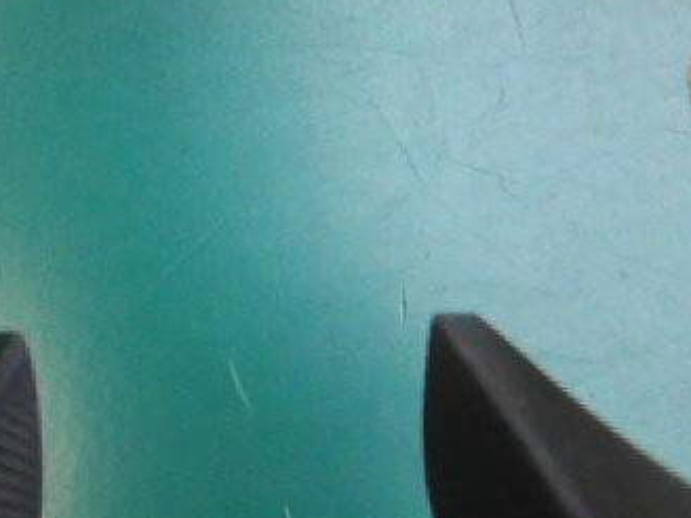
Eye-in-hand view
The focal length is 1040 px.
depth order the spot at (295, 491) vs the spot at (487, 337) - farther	The spot at (295, 491)
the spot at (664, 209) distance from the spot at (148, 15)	16.7 cm
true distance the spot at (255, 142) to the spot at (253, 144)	0.1 cm
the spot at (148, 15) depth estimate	32.5 cm
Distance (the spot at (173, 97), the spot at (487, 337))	22.8 cm
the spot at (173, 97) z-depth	32.4 cm
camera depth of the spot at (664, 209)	31.8 cm
